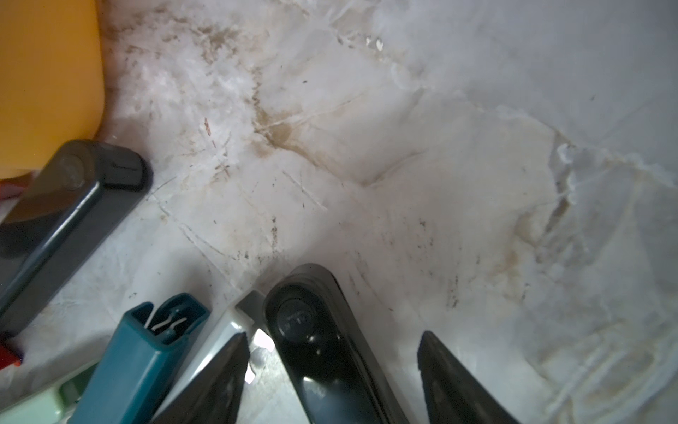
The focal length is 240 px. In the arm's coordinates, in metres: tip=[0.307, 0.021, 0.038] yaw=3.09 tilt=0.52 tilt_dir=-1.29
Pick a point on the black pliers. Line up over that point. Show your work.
Black pliers: pixel (319, 348)
Spot straight below the gripper: (335, 346)
Error right in the picture ≈ -0.005 m
Error up in the picture ≈ 0.002 m
Picture right, in the arm's axes = (cos(yaw), sin(yaw)) = (cos(3.09), sin(3.09)) = (-0.999, 0.052)
Picture up, in the arm's axes = (-sin(yaw), cos(yaw)) = (-0.052, -0.999)
Move = error right × picture right + error up × picture up = -0.005 × (-0.999, 0.052) + 0.002 × (-0.052, -0.999) = (0.005, -0.002) m
Target = tip + move = (0.307, 0.021) + (0.005, -0.002) = (0.312, 0.019) m
Distance to move = √(0.005² + (-0.002)²) = 0.005 m
Lined up before the move (within 0.02 m)? 0.005 < 0.02, so yes
